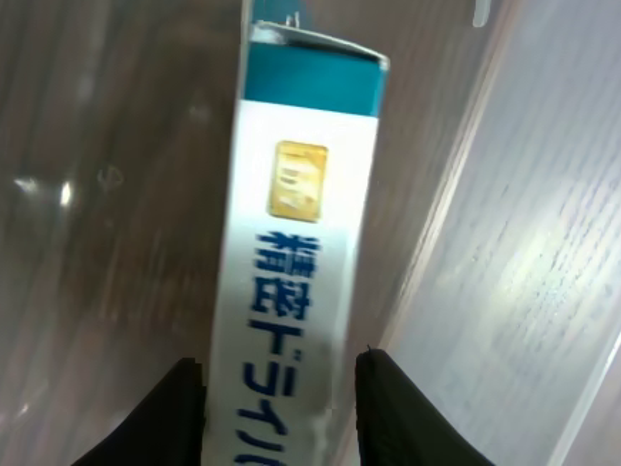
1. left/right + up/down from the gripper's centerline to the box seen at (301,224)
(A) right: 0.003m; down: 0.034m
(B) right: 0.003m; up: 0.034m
(B)
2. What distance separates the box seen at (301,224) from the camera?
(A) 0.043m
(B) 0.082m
(B)
